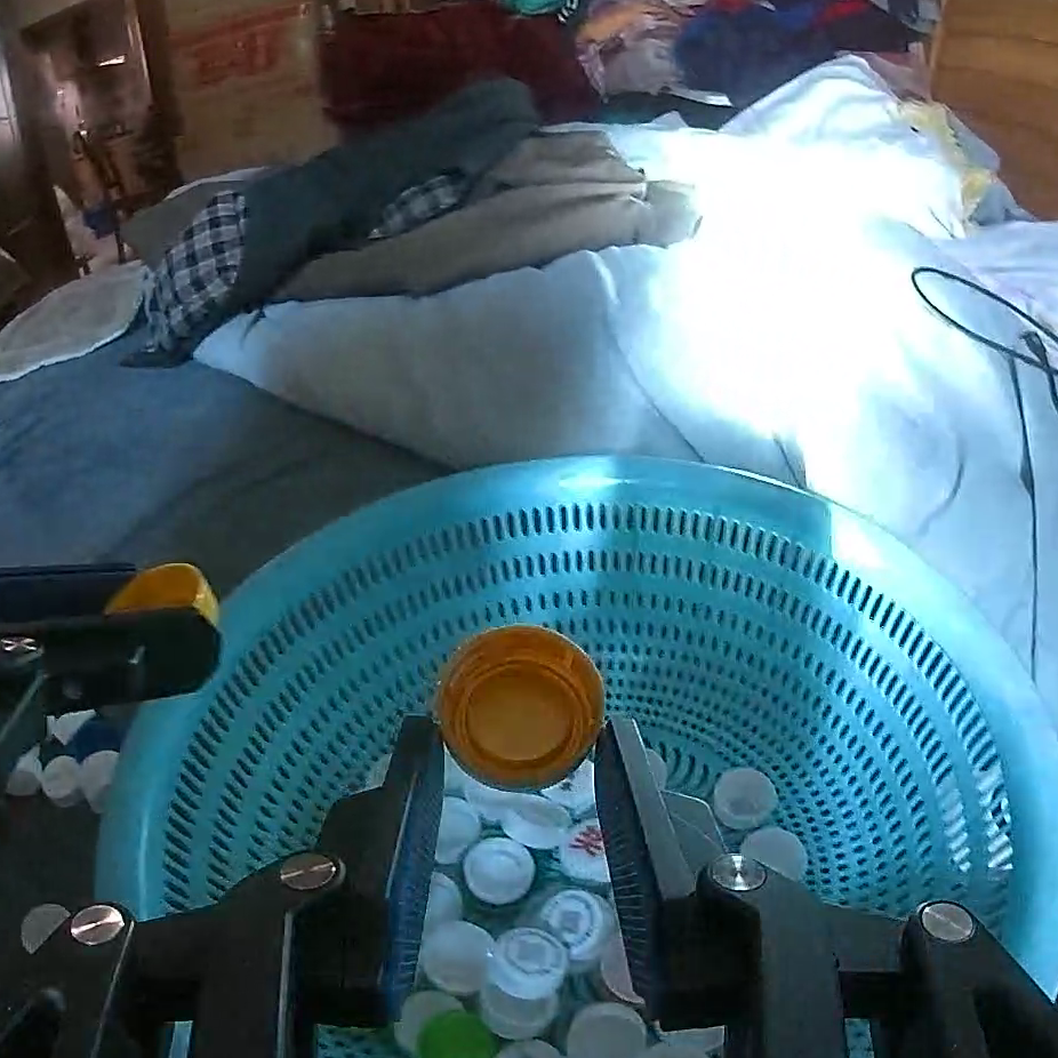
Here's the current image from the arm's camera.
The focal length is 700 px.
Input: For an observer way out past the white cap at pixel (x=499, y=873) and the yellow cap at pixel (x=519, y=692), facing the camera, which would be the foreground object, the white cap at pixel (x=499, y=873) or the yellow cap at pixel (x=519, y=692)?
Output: The white cap
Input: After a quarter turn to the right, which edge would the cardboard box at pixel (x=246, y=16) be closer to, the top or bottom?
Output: Top
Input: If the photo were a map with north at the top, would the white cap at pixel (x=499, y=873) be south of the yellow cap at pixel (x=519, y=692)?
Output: Yes
